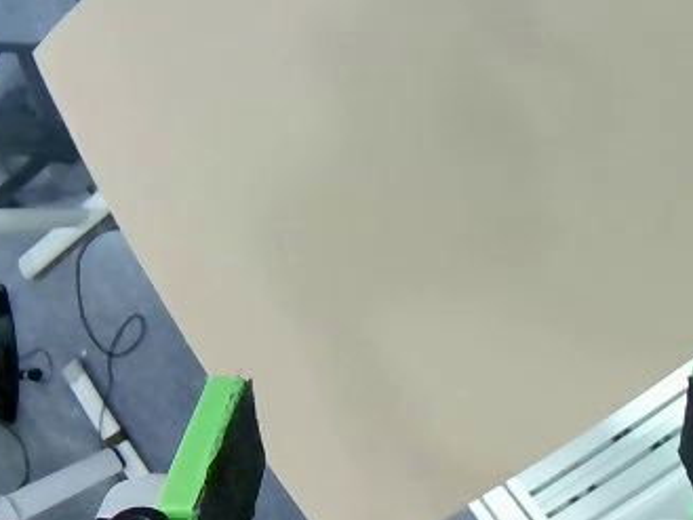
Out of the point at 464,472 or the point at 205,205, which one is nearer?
the point at 464,472

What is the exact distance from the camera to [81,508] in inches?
72.91

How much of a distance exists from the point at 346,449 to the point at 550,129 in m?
0.321

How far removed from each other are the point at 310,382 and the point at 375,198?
16.9 cm

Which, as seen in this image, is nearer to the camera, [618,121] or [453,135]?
[618,121]

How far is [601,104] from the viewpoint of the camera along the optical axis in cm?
56.8

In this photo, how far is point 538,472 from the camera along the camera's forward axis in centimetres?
74.6

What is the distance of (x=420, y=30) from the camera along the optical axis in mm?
610

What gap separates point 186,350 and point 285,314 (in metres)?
1.122

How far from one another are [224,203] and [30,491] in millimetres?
1070

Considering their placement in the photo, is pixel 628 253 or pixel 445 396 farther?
pixel 445 396

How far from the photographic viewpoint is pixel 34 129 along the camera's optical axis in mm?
1633

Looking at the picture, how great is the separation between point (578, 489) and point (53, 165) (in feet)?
5.012

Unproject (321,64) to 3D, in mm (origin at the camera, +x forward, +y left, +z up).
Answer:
(640, 24, 166)

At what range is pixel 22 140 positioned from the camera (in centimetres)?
160.7

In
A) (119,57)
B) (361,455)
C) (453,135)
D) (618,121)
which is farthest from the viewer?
(119,57)

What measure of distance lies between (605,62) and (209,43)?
1.151ft

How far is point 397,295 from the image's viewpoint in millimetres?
631

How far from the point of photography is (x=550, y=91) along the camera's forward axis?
1.904 feet

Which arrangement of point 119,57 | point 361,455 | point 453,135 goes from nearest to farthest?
point 453,135 → point 361,455 → point 119,57

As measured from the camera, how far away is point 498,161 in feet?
1.961

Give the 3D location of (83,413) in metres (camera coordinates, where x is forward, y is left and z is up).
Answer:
(1.835, 0.668, -0.391)

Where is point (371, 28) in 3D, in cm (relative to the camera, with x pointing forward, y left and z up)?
(62.4, -1.8, 19.4)
